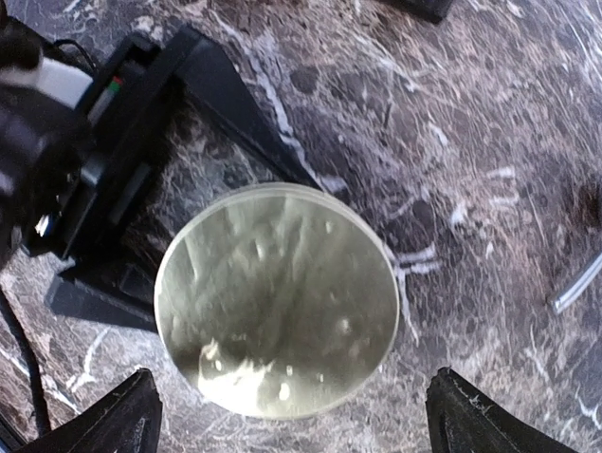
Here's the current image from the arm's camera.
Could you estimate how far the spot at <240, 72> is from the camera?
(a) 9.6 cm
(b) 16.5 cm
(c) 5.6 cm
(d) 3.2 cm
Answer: (b) 16.5 cm
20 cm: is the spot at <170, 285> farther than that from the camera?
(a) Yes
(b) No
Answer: (b) No
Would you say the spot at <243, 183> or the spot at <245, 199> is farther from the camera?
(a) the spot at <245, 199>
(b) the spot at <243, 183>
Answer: (b) the spot at <243, 183>
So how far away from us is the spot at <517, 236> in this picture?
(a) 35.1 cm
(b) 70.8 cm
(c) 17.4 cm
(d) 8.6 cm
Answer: (c) 17.4 cm
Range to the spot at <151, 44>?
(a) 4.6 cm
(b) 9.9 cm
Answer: (b) 9.9 cm
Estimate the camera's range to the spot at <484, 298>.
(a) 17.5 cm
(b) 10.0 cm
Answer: (a) 17.5 cm
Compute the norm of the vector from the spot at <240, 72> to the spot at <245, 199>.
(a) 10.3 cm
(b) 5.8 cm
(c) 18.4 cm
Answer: (a) 10.3 cm
